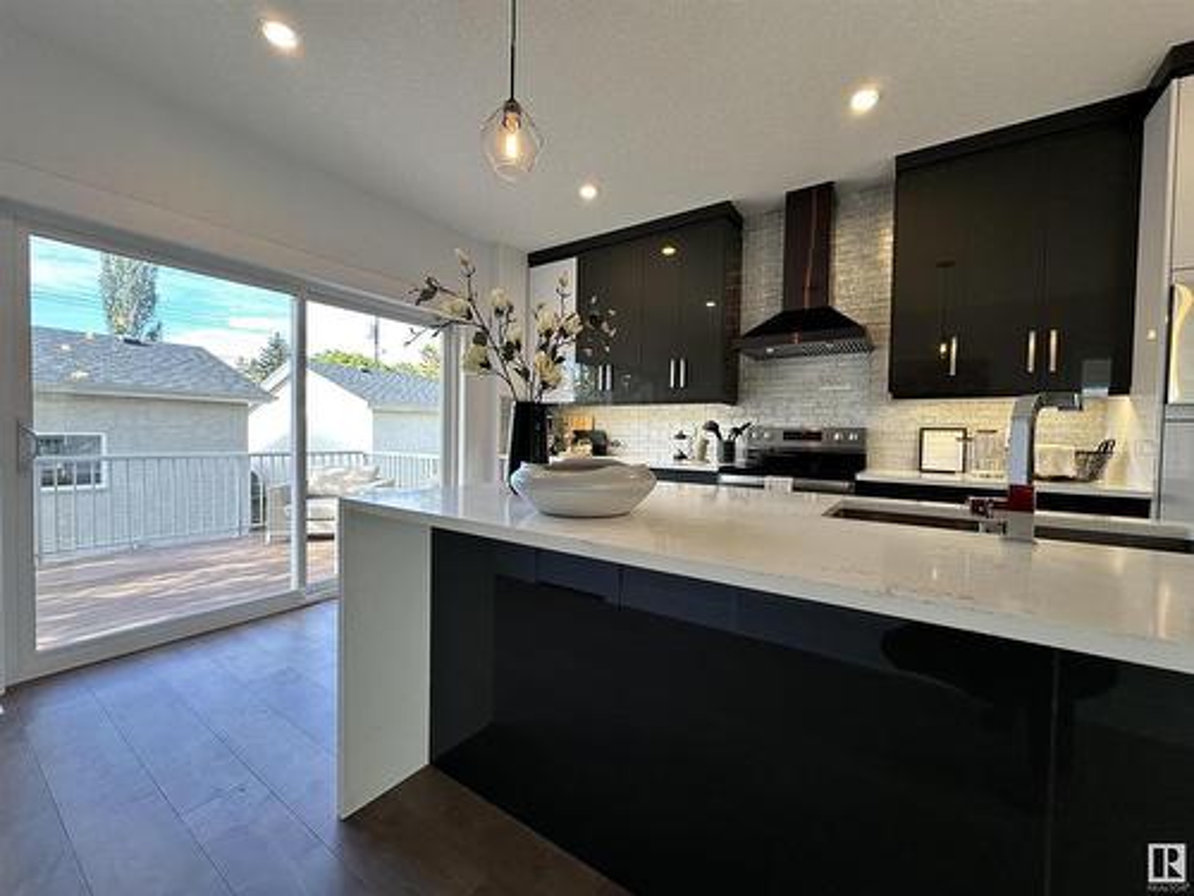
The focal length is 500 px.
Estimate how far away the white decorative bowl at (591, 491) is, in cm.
123.3
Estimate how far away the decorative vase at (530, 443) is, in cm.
169.5
